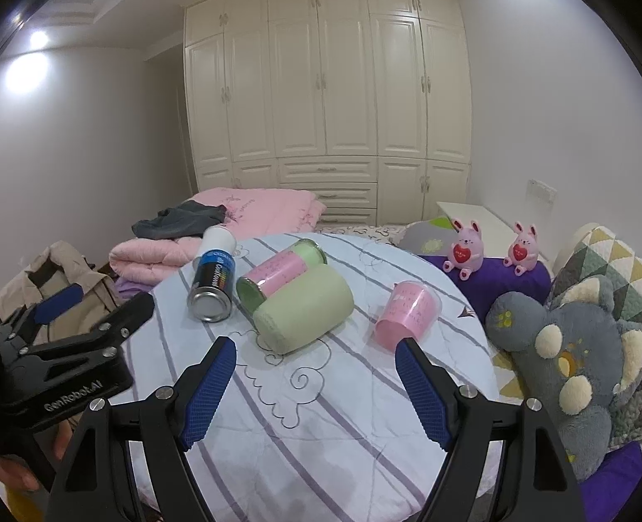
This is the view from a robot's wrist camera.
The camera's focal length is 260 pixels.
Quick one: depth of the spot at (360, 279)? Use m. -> It's roughly 0.41 m from the lens.
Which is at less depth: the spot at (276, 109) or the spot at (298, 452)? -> The spot at (298, 452) is closest.
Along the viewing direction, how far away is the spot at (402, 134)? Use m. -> I'd estimate 1.75 m.
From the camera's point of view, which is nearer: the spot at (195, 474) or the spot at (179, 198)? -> I'd say the spot at (195, 474).
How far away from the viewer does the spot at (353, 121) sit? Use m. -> Roughly 1.75 m.
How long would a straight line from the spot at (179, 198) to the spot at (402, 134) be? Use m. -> Looks like 3.07 m.
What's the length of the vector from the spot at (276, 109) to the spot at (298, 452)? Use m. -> 2.11 m
